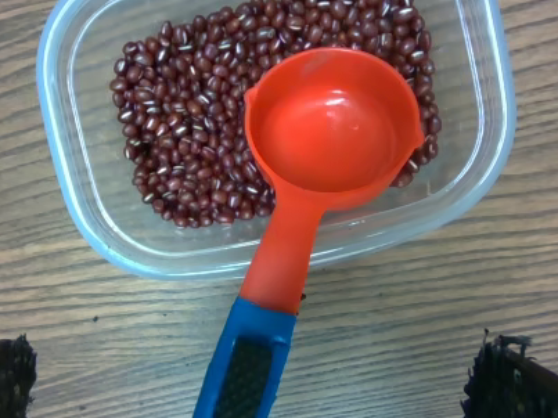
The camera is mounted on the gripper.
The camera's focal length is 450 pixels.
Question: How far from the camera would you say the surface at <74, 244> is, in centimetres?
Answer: 23.4

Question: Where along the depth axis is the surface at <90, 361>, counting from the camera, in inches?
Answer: 9.4

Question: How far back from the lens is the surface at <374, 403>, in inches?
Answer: 9.3

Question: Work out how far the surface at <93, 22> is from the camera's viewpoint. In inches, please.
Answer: 6.2

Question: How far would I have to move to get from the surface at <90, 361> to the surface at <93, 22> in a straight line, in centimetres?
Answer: 17.5

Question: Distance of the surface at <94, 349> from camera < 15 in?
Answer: Yes

